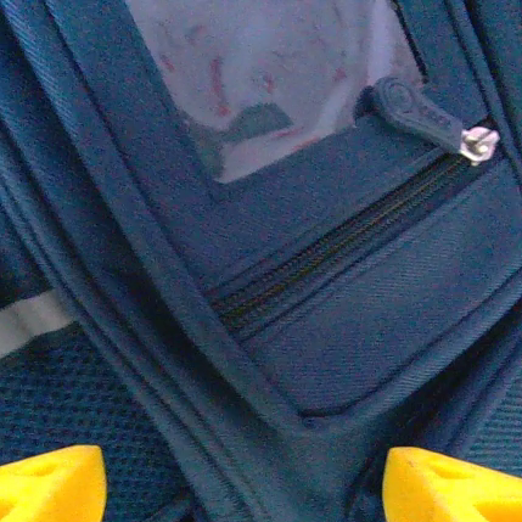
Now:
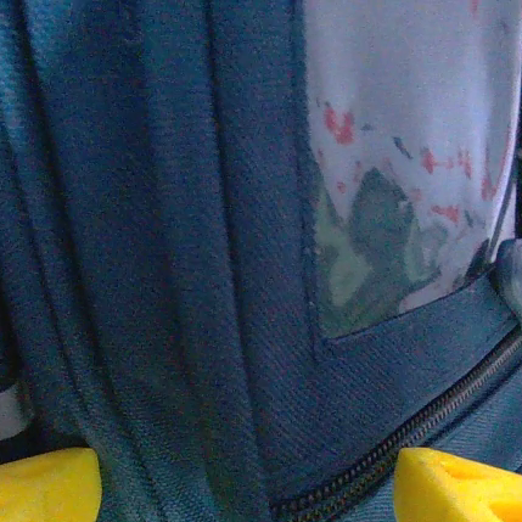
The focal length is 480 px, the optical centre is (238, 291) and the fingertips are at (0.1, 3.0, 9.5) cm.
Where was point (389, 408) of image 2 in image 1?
[302, 222]
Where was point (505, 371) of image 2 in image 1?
[450, 187]
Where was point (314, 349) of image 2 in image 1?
[211, 193]
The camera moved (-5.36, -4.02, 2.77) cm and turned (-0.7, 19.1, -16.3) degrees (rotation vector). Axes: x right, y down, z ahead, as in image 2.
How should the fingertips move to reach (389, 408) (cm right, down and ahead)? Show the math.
In image 1: (302, 222)
Lens distortion: small
Corrected for the turn = (302, 222) rotated by (0.7, -19.1, 16.3) degrees = (160, 214)
Disparity in x = 160 - 389 = -229 px
Pixels from centre = 160 - 238 = -78 px
Depth = (focal length * move right - pixels from centre * move ahead) / disparity = (480 * (-5.36) - (-78) * 2.77) / (-229) = (-2572.8 - (-216.06)) / (-229) = -2356.74 / (-229) = 10.3 cm
Right of the camera = (x - centre x) * depth / focal length = (389 - 238) * 10.3 / 480 = 3.2 cm
Down from the camera = (y - centre y) * depth / focal length = (408 - 291) * 10.3 / 480 = 2.5 cm
Offset = (right, down, depth) - fingertips = (3.2, 2.5, 10.3) - (0.1, 3.0, 9.5) = (3.1, -0.5, 0.8) cm
Would the fingertips close on that exact spot? maybe
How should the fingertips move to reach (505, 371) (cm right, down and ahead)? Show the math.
In image 1: (450, 187)
Lens distortion: small
Corrected for the turn = (450, 187) rotated by (0.7, -19.1, 16.3) degrees = (299, 227)
Disparity in x = 299 - 505 = -206 px
Pixels from centre = 299 - 238 = 61 px
Depth = (focal length * move right - pixels from centre * move ahead) / disparity = (480 * (-5.36) - 61 * 2.77) / (-206) = (-2572.8 - 168.97) / (-206) = -2741.77 / (-206) = 13.3 cm
Right of the camera = (x - centre x) * depth / focal length = (505 - 238) * 13.3 / 480 = 7.4 cm
Down from the camera = (y - centre y) * depth / focal length = (371 - 291) * 13.3 / 480 = 2.2 cm
Offset = (right, down, depth) - fingertips = (7.4, 2.2, 13.3) - (0.1, 3.0, 9.5) = (7.3, -0.8, 3.8) cm
Would the fingertips close on that exact spot? no
